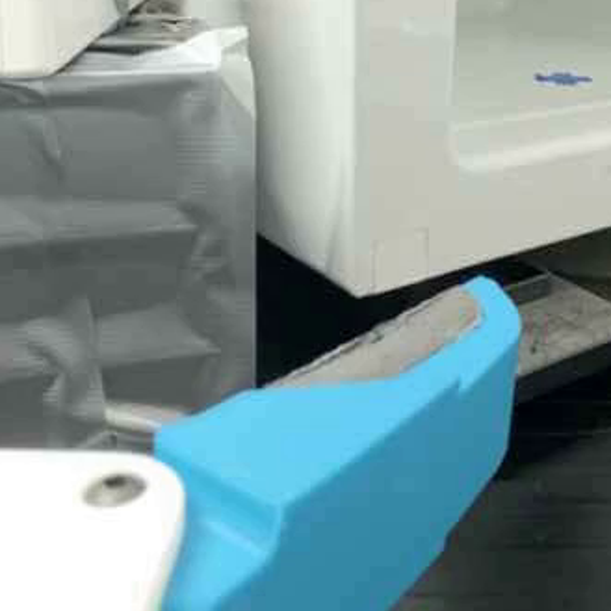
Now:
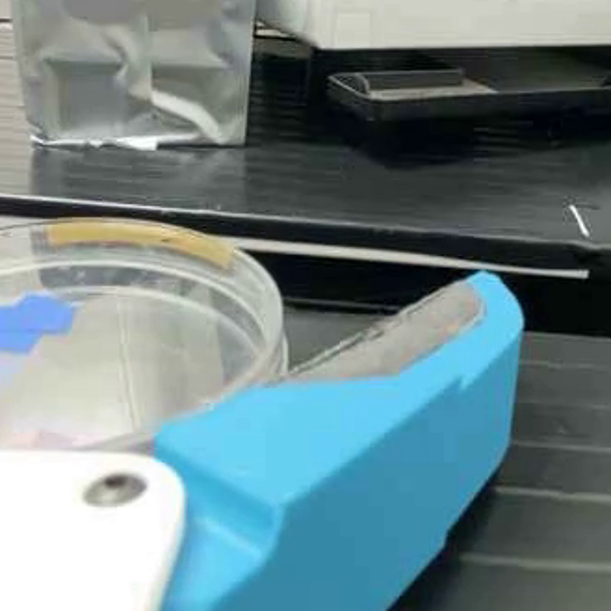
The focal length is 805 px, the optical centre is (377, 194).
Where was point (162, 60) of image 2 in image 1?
[117, 358]
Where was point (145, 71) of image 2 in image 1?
[92, 378]
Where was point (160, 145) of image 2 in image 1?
hidden
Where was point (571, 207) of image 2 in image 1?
out of view
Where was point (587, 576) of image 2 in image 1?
out of view
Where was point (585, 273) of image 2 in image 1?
out of view
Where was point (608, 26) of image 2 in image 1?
out of view
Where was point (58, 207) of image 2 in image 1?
out of view
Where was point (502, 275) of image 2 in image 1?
out of view
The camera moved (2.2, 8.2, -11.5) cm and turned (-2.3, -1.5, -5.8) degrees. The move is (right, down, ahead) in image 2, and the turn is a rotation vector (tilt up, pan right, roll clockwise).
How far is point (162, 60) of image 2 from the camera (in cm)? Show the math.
Same point in image 1: (117, 358)
Lens distortion: small
Without the rotation = (117, 358) rotated by (2.3, 1.5, 5.8) degrees = (128, 298)
Parallax in y = 298 - 60 = 238 px
Pixels from centre = 298 - 194 = 104 px
Depth = (focal length * move down - pixels from centre * move ahead) / parallax = (805 * 8.2 - 104 * (-11.5)) / 238 = (6601 - (-1196)) / 238 = 7797 / 238 = 32.8 cm
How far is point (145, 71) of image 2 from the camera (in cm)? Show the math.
Same point in image 1: (92, 378)
Lens distortion: small
Without the rotation = (92, 378) rotated by (2.3, 1.5, 5.8) degrees = (102, 315)
Parallax in y = 315 - 71 = 244 px
Pixels from centre = 315 - 194 = 121 px
Depth = (focal length * move down - pixels from centre * move ahead) / parallax = (805 * 8.2 - 121 * (-11.5)) / 244 = (6601 - (-1391.5)) / 244 = 7992.5 / 244 = 32.8 cm
